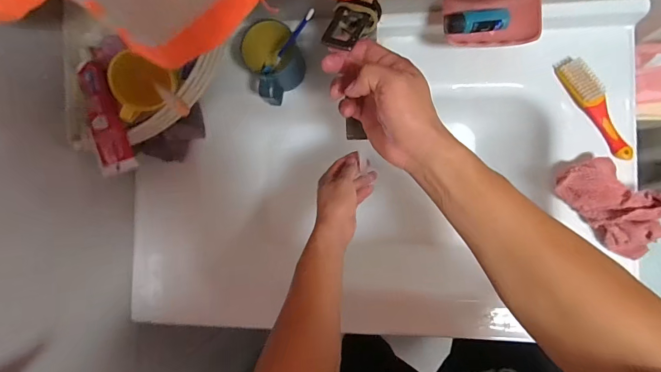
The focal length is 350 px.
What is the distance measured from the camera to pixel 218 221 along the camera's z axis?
0.717 m

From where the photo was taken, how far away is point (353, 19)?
16.18 inches

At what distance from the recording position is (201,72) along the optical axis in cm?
49.8

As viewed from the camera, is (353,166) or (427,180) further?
(353,166)

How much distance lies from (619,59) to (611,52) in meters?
0.015

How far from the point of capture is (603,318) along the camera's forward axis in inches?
10.69

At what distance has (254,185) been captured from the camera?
2.525ft

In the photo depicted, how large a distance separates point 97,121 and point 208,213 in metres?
0.276

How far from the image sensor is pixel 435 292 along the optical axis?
622mm

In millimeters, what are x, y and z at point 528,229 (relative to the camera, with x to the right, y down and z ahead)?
(167, 37, 298)

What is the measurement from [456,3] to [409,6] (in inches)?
2.75

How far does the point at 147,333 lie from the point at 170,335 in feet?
0.289

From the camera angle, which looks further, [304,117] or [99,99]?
[304,117]

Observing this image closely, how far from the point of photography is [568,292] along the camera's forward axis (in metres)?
0.281

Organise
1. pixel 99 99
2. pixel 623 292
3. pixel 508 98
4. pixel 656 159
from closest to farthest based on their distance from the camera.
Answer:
pixel 623 292, pixel 99 99, pixel 508 98, pixel 656 159

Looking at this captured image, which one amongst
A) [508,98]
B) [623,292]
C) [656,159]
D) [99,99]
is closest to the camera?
[623,292]

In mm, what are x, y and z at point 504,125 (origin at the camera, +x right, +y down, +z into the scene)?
(309, -107, 631)

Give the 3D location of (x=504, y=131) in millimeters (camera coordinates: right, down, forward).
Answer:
(311, -98, 632)

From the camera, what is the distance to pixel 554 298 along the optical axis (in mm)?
290

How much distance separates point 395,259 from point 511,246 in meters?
0.364

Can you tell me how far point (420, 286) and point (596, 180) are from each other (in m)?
0.316

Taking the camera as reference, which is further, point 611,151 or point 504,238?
point 611,151

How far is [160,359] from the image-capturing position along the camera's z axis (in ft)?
2.457
